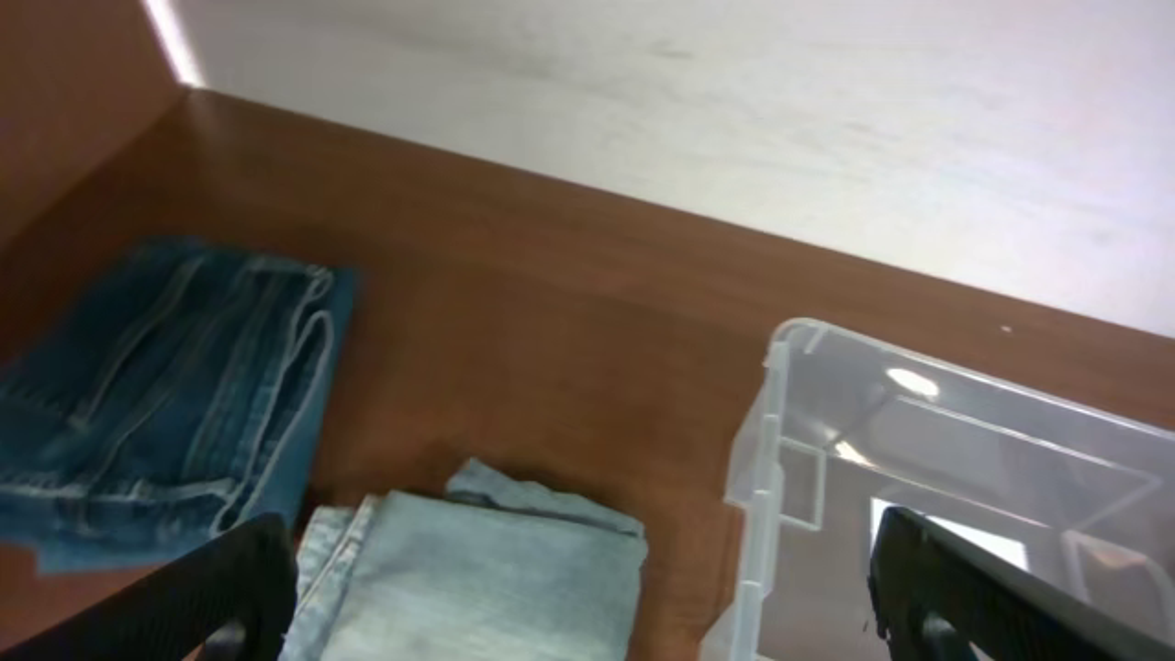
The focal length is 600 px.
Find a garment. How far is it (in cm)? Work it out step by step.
Position in the image: (166, 393)
Edges: (130, 564), (195, 242)
Apparent size = √((195 − 130)² + (564 − 242)²) = 328 px
Physical size ≈ 24.0 cm
Depth = focal length × physical size / apparent size = 600 × 24.0 / 328 = 43.9 cm
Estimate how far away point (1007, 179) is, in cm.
55.2
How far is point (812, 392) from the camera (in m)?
0.451
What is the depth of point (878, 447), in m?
0.477
